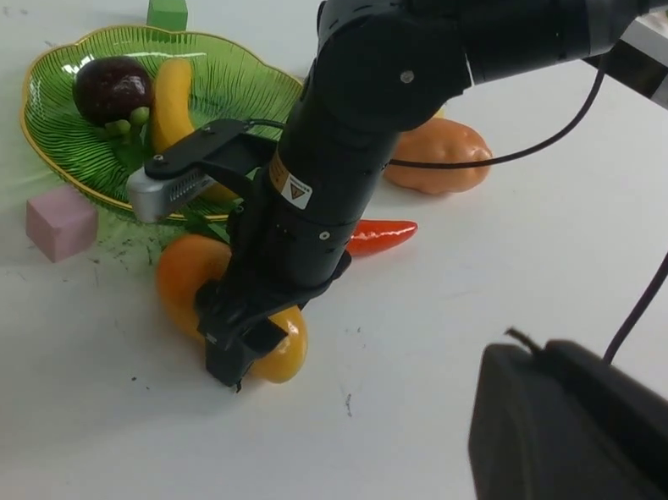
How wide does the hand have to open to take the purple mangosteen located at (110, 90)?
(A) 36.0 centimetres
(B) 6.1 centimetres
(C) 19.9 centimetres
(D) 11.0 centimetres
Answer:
(B)
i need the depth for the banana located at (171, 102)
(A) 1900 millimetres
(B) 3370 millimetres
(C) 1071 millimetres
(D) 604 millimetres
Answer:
(D)
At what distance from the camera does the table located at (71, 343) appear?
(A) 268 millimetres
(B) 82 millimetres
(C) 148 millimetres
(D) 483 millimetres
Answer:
(D)
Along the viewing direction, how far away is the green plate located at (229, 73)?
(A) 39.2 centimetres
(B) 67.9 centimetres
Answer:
(B)
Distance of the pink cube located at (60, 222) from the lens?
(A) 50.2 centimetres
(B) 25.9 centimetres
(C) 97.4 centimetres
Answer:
(A)
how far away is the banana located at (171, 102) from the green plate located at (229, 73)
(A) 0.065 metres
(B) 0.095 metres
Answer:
(B)
